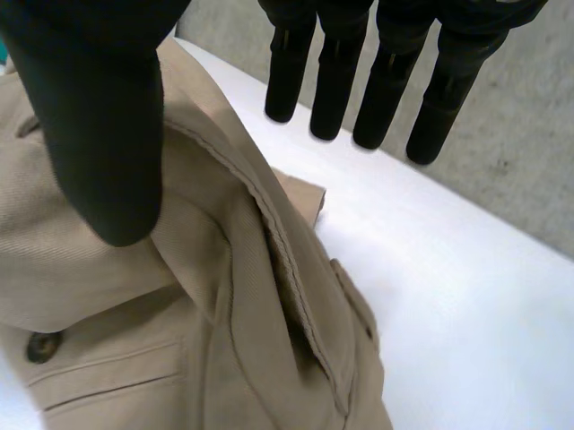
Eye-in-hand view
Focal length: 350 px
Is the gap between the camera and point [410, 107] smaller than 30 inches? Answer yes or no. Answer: yes
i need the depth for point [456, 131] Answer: around 21.7 inches
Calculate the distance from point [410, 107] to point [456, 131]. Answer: around 3.2 inches
